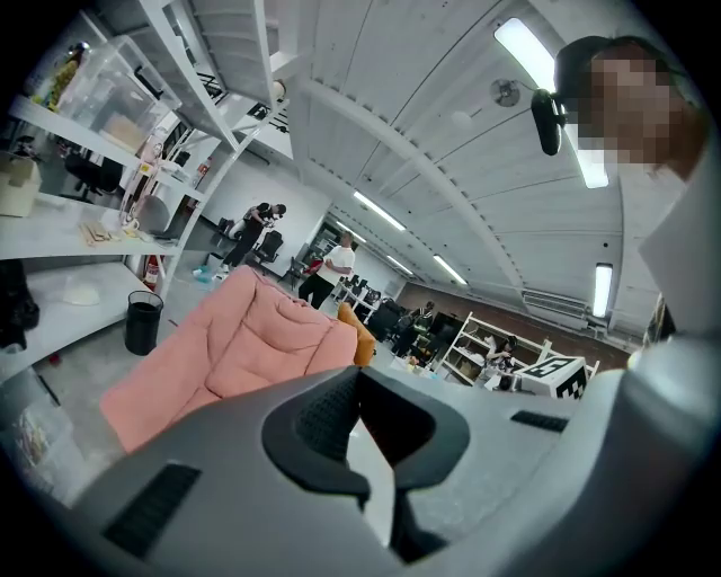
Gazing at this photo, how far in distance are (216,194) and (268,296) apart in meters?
4.954

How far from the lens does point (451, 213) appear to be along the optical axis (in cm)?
254.2

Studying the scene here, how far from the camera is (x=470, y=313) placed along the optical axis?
3.747m

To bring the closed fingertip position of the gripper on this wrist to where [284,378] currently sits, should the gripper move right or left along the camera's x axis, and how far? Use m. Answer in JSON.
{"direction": "left", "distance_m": 0.318}

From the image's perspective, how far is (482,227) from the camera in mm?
2183

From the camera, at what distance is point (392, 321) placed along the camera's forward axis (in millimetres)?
3439

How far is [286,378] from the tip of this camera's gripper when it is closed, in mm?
682

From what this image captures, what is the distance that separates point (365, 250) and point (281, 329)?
4255 mm

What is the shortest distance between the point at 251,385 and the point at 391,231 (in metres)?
4.560

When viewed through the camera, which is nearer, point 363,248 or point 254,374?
point 254,374

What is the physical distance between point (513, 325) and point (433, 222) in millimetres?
2964

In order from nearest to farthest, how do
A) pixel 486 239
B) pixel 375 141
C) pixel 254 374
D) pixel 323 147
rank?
pixel 254 374
pixel 375 141
pixel 486 239
pixel 323 147

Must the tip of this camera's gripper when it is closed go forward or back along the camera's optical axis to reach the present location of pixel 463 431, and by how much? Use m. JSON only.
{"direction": "back", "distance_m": 0.063}

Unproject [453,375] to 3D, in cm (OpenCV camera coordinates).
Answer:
(218.9, 212.7, 341.7)

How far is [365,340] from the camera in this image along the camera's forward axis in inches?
35.94

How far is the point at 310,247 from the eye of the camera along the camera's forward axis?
4783 millimetres

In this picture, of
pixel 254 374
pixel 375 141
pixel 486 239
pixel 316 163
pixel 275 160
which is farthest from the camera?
pixel 275 160

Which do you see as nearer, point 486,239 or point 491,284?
point 486,239

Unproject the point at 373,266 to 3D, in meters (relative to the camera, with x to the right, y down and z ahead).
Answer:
(0.389, -0.529, 4.801)

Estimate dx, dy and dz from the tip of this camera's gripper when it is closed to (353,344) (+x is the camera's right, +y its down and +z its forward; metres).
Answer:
(-0.038, 0.218, 0.644)

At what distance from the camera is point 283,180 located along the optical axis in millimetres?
3941

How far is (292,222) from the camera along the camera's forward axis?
4.326 metres

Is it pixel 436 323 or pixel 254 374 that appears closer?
pixel 254 374

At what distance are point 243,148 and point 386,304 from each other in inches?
129.50

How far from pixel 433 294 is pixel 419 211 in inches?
112.41

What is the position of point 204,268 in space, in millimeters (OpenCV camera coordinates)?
(-2300, -242, 2006)

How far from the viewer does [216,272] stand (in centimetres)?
220.9
